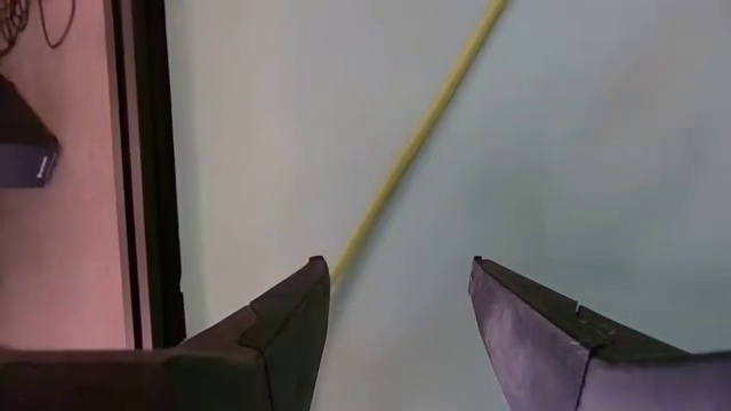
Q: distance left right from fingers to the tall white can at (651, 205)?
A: I can't tell, because I don't see any tall white can.
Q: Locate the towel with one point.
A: I'd need a view that shows the towel, and this one doesn't.
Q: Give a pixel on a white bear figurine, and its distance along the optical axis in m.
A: No white bear figurine in view, so I can't say.
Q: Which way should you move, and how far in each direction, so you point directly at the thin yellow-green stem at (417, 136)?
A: Move 0.006 m to the right and 0.036 m up to align with the thin yellow-green stem at (417, 136).
